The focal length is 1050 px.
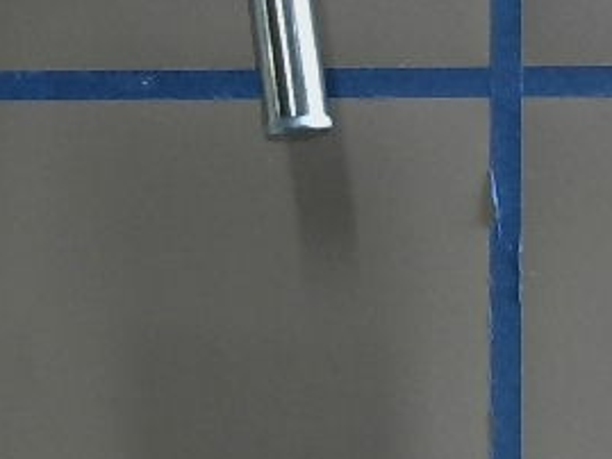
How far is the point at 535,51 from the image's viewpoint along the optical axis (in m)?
0.329

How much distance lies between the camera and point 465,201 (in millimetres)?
336

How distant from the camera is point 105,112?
1.167 ft

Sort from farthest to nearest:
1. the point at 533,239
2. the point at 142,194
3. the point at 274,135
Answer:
the point at 142,194
the point at 533,239
the point at 274,135

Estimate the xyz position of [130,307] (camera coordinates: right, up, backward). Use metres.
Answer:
(-0.057, -0.025, -0.358)

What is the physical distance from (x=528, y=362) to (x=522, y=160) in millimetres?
65

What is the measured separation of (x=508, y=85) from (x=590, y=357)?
3.58 inches

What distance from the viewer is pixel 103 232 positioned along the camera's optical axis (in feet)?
1.176

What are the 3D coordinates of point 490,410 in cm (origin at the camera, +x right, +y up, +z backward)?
(5.9, -5.8, -34.0)

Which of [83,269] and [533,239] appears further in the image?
[83,269]

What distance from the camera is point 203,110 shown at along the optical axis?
35.0 cm

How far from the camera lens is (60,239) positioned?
0.361 metres

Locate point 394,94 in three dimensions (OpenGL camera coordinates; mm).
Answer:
(29, 44, -338)

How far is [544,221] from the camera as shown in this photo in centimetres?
33.2

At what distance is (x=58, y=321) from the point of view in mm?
363

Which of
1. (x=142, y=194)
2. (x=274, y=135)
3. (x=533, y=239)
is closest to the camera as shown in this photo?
(x=274, y=135)

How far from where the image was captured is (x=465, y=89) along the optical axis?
1.096 feet

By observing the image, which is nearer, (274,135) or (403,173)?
(274,135)

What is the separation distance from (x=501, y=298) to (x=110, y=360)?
0.130 metres

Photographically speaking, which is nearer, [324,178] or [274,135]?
[274,135]

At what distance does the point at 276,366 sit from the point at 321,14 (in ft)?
0.379

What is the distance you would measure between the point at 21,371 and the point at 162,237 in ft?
0.211

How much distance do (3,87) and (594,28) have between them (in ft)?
0.643
